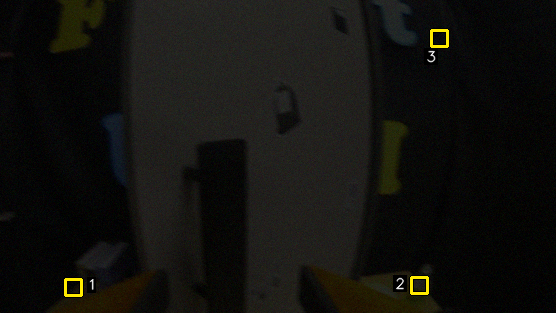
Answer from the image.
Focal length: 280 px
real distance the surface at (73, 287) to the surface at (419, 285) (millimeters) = 1064
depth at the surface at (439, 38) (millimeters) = 832
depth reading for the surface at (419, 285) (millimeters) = 525
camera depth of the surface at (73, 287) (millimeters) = 699
